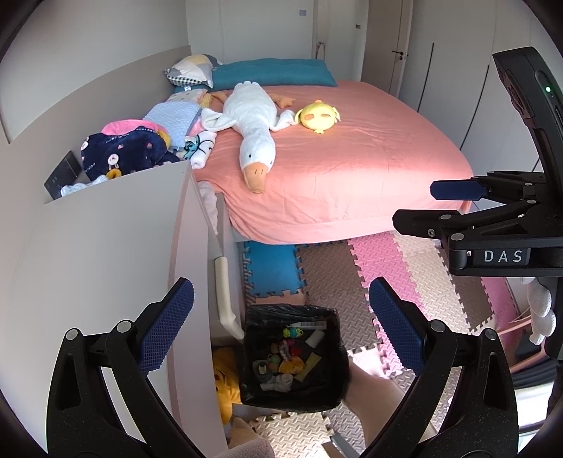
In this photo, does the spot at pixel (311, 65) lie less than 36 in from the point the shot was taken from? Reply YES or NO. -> NO
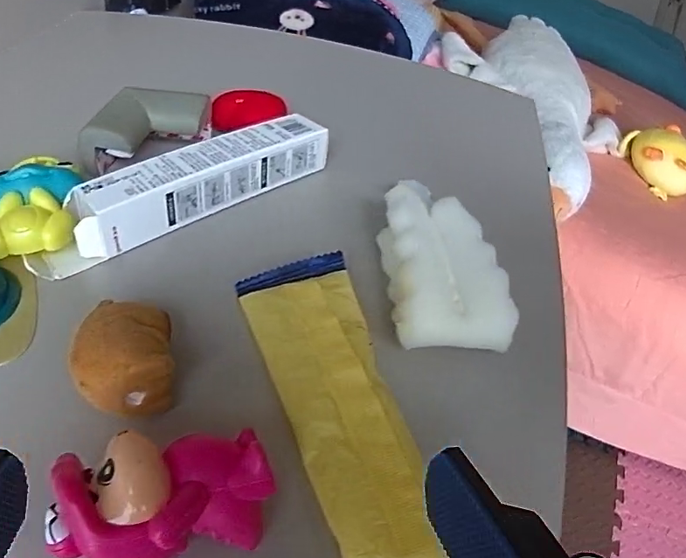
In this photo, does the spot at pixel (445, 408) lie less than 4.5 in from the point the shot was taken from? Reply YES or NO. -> NO
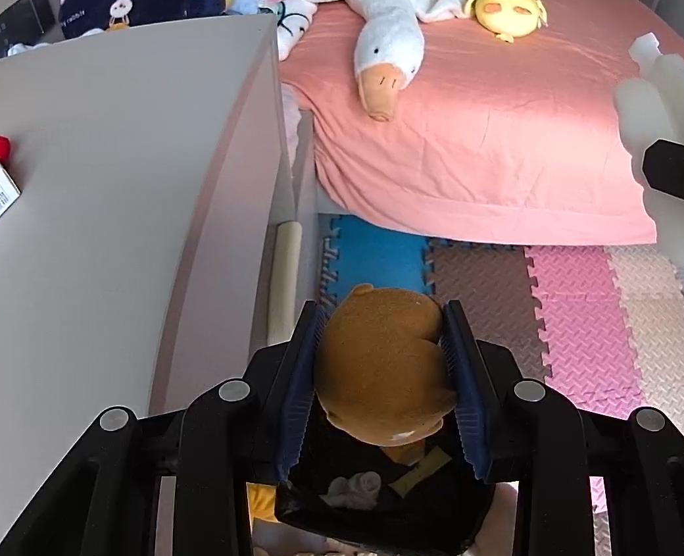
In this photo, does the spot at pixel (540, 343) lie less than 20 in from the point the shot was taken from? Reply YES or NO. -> NO
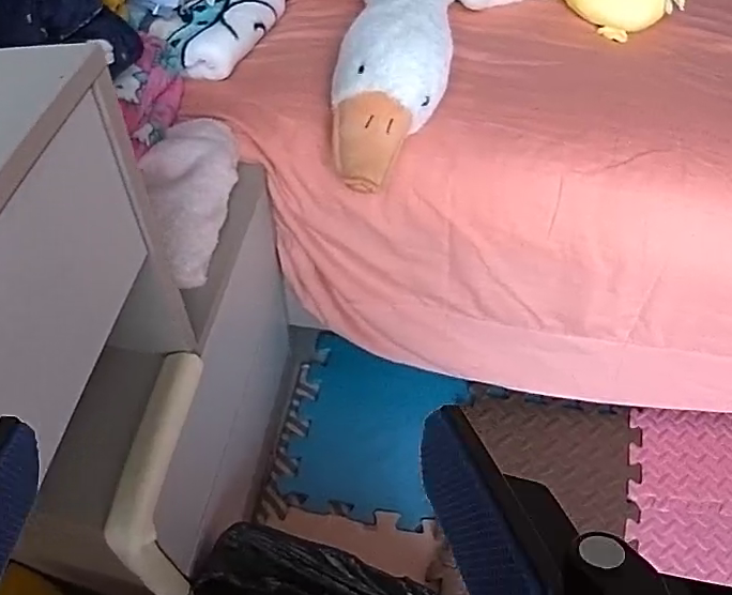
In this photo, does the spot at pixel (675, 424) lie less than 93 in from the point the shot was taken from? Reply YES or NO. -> YES
